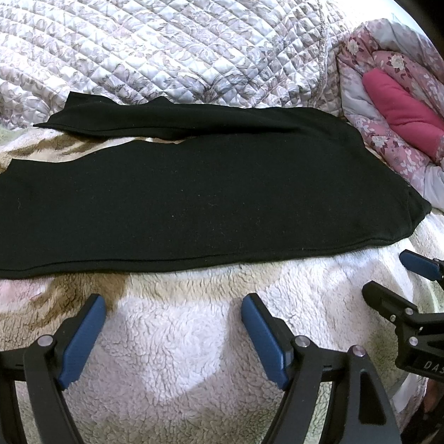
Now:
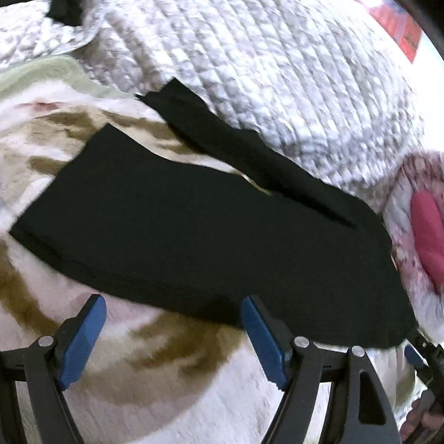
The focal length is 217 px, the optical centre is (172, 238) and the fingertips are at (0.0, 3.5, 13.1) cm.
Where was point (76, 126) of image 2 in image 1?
out of view
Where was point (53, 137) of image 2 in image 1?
out of view
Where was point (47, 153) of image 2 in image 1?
out of view
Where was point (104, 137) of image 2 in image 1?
[9, 171]
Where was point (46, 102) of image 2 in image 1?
out of view
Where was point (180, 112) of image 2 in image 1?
[77, 118]
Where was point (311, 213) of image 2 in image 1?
[232, 137]
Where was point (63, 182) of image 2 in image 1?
out of view
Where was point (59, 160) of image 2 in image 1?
out of view
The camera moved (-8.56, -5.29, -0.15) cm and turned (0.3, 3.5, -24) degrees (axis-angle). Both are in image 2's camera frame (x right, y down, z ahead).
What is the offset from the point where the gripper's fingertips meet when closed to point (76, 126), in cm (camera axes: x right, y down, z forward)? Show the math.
In image 1: out of view, so can't triangulate
Depth by eye ≈ 17.1 cm
Right of the camera ≈ -9.0 cm
Down from the camera ≈ -10.6 cm
Offset = (right, down, depth) − fingertips = (-9.0, -10.6, 17.1) − (0.0, 3.5, 13.1) = (-9.0, -14.1, 4.0) cm
Is that point where the fingertips would close? no
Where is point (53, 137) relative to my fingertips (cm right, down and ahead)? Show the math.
In image 1: out of view, so can't triangulate
Depth by eye ≈ 15.1 cm
Right of the camera ≈ -10.2 cm
Down from the camera ≈ -8.7 cm
Offset = (right, down, depth) − fingertips = (-10.2, -8.7, 15.1) − (0.0, 3.5, 13.1) = (-10.2, -12.2, 2.0) cm
Is that point where the fingertips would close? no
